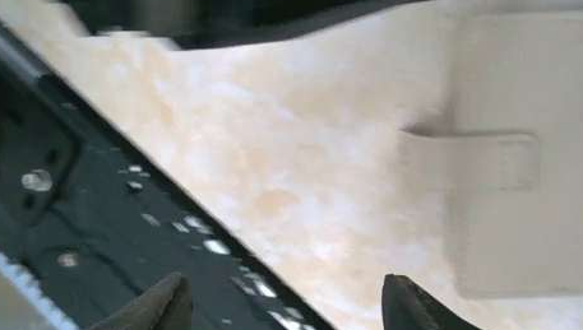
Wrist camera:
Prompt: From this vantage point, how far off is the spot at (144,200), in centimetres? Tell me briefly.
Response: The spot at (144,200) sits about 31.2 centimeters away.

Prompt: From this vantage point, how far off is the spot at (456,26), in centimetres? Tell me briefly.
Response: The spot at (456,26) sits about 23.7 centimeters away.

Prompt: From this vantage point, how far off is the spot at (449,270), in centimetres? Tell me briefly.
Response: The spot at (449,270) sits about 25.2 centimeters away.

